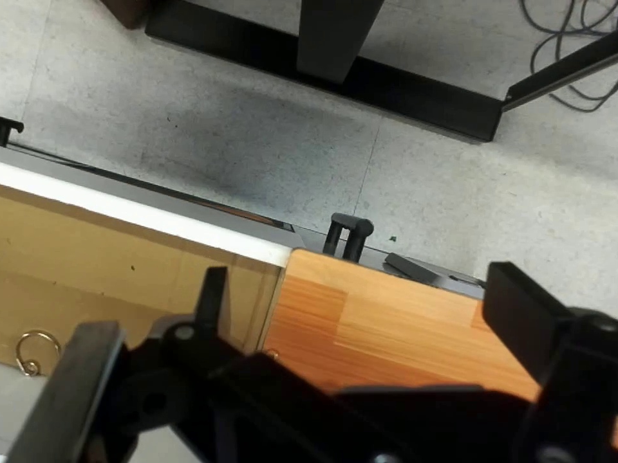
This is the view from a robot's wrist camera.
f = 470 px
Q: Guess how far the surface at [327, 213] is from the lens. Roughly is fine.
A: 34 inches
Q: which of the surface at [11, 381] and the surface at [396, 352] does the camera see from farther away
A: The surface at [11, 381]
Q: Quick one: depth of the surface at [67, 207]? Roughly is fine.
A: 13 inches
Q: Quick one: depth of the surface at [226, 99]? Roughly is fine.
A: 34 inches
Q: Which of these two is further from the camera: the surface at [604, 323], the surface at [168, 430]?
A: The surface at [168, 430]
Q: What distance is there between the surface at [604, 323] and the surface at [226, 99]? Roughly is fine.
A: 32 inches
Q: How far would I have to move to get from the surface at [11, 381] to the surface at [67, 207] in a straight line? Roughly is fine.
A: 5 inches
